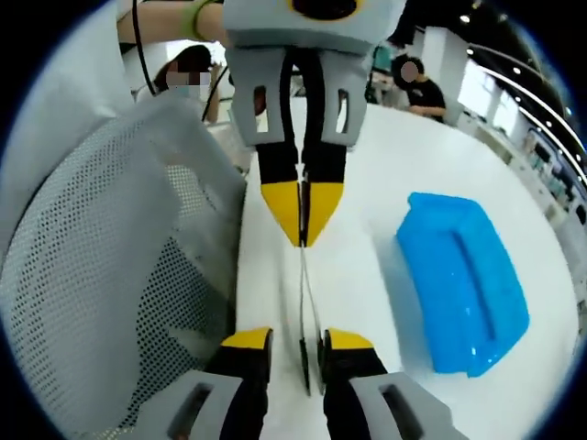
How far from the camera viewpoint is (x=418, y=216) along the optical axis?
14.8 cm

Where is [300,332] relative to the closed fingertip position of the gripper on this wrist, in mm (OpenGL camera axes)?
(-1, -14, -11)

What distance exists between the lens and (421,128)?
0.463m

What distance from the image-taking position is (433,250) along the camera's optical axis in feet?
0.584

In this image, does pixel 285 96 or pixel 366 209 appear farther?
pixel 366 209

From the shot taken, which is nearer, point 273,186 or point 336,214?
point 273,186

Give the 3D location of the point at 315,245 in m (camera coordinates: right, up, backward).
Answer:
(0.019, -0.011, -0.186)

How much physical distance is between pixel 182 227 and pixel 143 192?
0.157 ft

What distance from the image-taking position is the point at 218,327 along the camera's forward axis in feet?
0.494

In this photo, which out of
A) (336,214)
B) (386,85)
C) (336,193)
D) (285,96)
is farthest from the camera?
(386,85)

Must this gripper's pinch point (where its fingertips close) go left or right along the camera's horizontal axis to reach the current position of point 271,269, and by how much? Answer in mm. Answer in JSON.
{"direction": "left", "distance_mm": 25}

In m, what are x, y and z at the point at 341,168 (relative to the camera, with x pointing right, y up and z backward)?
(0.028, 0.040, -0.112)

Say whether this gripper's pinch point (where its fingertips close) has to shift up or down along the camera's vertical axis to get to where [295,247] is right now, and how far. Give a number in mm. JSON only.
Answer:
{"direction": "up", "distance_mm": 49}

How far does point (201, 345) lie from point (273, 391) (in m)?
0.070

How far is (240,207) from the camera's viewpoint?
0.773 feet

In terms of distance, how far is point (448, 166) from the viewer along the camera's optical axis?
0.319 metres

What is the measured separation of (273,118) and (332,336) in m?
0.123

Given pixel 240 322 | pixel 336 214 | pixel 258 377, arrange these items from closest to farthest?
pixel 258 377, pixel 240 322, pixel 336 214

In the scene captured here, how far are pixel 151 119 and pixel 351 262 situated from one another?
23.9cm

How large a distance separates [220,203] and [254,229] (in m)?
0.052

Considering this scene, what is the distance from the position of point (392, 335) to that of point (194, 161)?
0.818 feet

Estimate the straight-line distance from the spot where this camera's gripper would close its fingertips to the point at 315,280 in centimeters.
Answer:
4.5

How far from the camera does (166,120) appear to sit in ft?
0.450

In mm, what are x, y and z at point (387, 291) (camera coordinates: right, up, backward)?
(82, -52, -156)

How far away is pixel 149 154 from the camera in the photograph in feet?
0.407

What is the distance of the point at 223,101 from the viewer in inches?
119.58

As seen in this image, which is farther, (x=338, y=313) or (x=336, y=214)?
(x=336, y=214)
